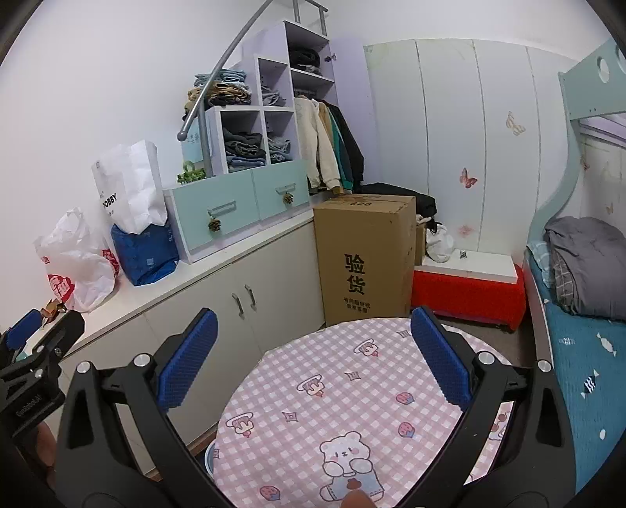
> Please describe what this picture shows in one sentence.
The picture shows a room viewed from between two gripper fingers, with a cloth-covered round table, a cardboard box, storage cabinets with clothes and bags, and a bed on the right.
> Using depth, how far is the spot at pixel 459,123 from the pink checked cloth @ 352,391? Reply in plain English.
Best guess: 153.5 cm.
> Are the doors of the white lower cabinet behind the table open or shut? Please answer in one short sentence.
The cabinet doors are shut.
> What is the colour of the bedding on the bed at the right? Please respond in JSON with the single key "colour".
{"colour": "blue"}
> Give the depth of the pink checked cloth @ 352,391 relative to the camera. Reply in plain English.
Approximately 36.9 cm.
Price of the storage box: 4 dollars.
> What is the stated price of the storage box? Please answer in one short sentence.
The stated price of the storage box is 4 dollars.
